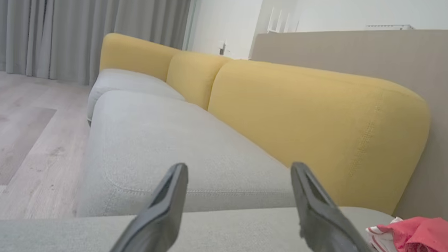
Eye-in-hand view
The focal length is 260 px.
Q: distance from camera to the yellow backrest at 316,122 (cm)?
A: Around 79.9 cm.
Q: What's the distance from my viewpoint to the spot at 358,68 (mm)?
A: Around 1068 mm.
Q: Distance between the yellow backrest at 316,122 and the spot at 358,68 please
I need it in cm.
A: Around 44.1 cm.
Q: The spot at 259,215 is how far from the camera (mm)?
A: Around 427 mm.
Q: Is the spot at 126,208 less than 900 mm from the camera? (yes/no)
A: Yes.
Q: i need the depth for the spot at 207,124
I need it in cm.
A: Around 105.3 cm.
